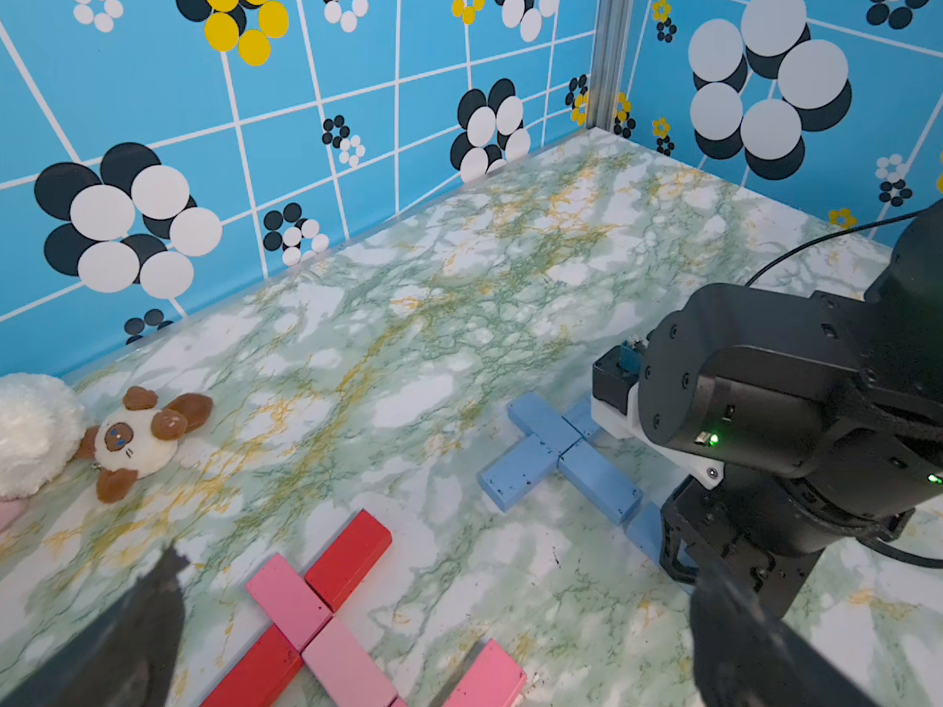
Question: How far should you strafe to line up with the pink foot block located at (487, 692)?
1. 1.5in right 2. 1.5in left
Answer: 1. 1.5in right

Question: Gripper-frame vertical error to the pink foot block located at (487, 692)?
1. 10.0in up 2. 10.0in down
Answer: 2. 10.0in down

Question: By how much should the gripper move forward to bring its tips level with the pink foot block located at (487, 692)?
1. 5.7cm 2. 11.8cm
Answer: 2. 11.8cm

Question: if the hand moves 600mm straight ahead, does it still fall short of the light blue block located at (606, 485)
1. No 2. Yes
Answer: 1. No

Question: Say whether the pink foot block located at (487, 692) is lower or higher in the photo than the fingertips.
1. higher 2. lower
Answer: 2. lower

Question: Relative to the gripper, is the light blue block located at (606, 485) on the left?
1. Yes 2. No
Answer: 2. No

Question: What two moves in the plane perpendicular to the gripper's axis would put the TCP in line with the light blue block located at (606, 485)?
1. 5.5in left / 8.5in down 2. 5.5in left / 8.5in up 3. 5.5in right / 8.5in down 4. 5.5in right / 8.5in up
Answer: 3. 5.5in right / 8.5in down

